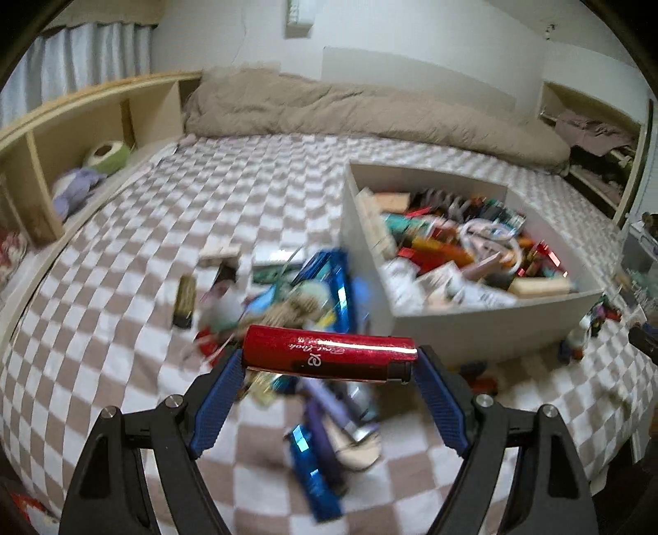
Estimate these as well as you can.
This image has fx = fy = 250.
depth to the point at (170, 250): 32.4 centimetres
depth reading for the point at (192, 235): 35.9 centimetres
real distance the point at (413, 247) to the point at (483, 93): 148.2 centimetres
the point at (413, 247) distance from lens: 22.7 centimetres
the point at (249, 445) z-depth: 16.3 centimetres
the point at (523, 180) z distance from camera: 73.8 centimetres
